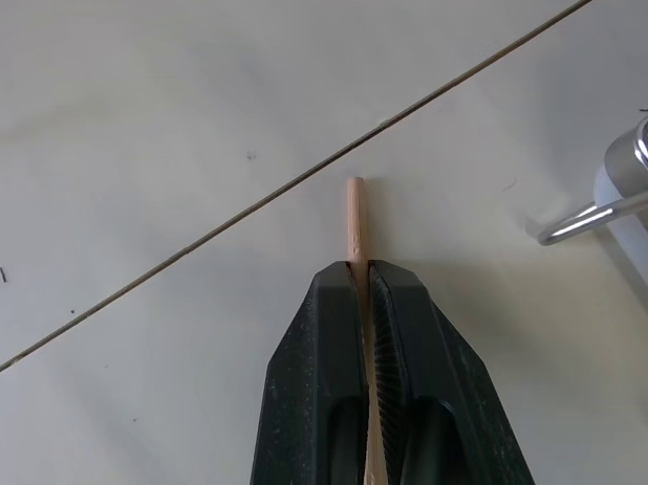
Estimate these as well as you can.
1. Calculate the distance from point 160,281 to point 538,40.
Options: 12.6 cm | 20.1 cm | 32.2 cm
12.6 cm
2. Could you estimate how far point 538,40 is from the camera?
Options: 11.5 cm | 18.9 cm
11.5 cm
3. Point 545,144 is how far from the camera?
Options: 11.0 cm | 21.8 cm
11.0 cm
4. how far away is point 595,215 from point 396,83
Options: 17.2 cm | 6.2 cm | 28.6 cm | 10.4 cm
6.2 cm
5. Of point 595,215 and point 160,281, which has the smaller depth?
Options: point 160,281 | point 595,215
point 595,215
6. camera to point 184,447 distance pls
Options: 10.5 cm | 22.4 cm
10.5 cm
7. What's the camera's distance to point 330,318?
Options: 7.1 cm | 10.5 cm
7.1 cm
